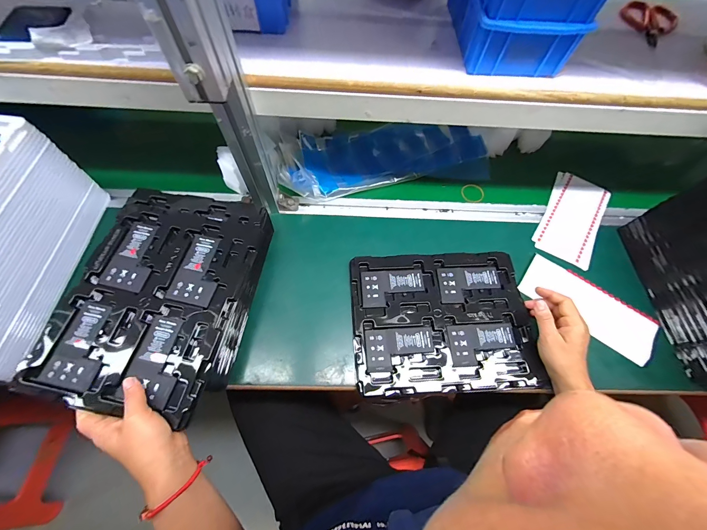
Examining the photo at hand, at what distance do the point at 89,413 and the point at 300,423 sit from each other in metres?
0.329

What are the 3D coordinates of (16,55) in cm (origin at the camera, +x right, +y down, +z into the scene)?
(-39.7, -24.8, 35.2)

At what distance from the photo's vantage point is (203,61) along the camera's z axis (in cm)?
27.6

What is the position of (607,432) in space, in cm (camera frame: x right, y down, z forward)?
(5.7, 3.8, 6.7)

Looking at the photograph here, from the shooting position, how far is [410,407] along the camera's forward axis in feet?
3.543

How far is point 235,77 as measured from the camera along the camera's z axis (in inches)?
13.30

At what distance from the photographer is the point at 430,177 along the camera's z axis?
604mm

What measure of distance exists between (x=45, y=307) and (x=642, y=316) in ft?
3.090

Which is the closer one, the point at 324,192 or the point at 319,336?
the point at 319,336

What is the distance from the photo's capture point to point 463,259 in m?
0.517

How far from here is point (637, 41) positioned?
1.479 ft

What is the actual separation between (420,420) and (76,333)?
1.020 metres

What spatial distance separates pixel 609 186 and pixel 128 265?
1155 millimetres

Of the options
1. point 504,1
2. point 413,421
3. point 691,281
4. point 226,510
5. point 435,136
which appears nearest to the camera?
point 504,1

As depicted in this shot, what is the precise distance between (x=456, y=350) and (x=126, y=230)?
530mm

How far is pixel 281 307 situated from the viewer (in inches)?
19.52

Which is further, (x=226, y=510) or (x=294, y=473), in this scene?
(x=294, y=473)

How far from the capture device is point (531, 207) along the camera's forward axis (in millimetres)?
583

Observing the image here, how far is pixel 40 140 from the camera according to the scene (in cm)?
42.3

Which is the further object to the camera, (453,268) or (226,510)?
(453,268)

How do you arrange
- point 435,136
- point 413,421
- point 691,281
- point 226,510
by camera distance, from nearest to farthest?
point 226,510, point 691,281, point 435,136, point 413,421

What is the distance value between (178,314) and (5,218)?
262 millimetres

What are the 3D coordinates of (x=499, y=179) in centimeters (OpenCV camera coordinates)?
(50.6, -29.4, 103.1)
